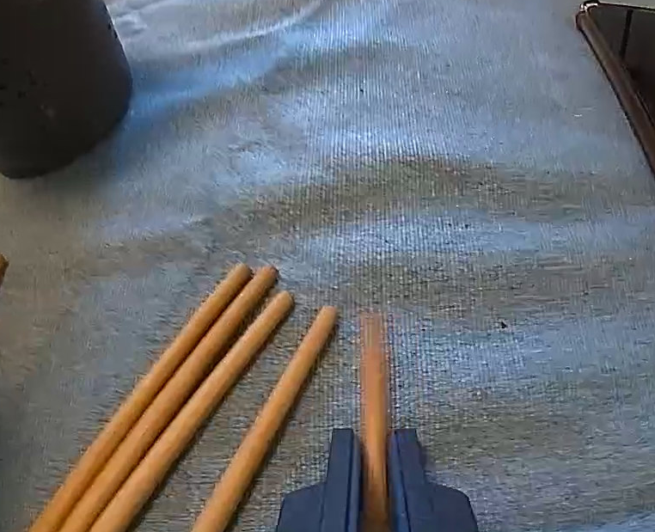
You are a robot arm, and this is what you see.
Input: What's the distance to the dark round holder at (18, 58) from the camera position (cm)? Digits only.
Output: 14.6
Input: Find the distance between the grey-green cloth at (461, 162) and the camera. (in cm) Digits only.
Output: 16.9
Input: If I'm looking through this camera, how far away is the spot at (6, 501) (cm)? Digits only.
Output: 12.4
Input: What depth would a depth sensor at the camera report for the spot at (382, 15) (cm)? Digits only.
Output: 21.8
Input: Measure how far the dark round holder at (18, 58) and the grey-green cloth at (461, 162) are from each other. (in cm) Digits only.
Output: 15.5
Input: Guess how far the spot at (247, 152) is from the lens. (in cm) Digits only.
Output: 18.1
